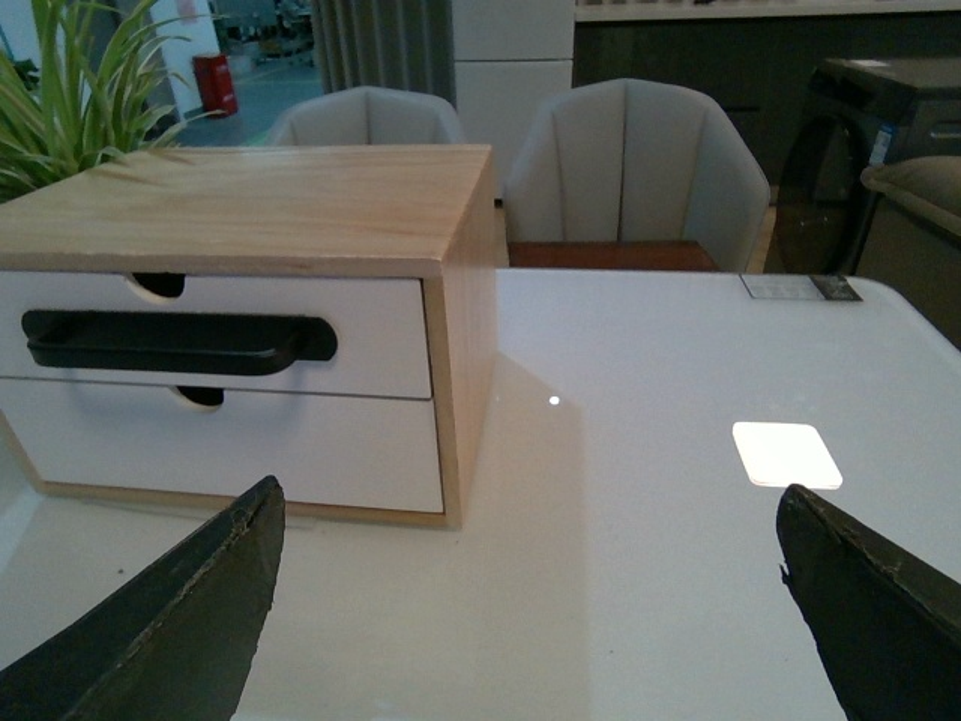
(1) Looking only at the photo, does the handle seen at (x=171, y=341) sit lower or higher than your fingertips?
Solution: higher
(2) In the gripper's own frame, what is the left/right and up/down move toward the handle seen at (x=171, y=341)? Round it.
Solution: 19cm left, then 9cm down
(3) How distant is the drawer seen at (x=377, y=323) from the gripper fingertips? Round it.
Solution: 26cm
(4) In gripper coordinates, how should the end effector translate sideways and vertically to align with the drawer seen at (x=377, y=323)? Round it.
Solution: 7cm left, then 8cm down
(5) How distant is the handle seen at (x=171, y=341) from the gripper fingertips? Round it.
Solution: 31cm
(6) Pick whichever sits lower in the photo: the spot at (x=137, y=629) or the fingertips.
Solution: the spot at (x=137, y=629)
